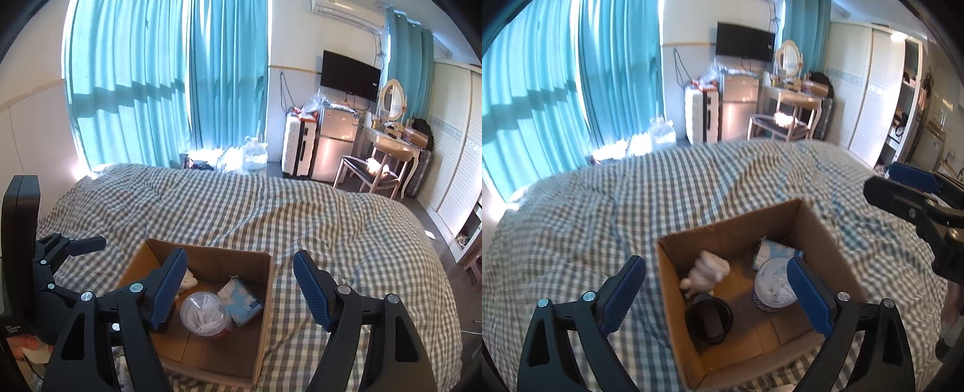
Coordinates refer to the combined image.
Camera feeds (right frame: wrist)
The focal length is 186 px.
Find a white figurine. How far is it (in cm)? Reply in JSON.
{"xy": [708, 273], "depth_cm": 25.4}
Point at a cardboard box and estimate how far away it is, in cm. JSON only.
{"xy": [823, 229], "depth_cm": 22.5}
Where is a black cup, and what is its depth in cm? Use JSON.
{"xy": [710, 319], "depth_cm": 21.5}
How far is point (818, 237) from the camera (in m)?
0.236
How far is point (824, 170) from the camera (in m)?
0.520
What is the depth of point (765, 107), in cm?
207.1
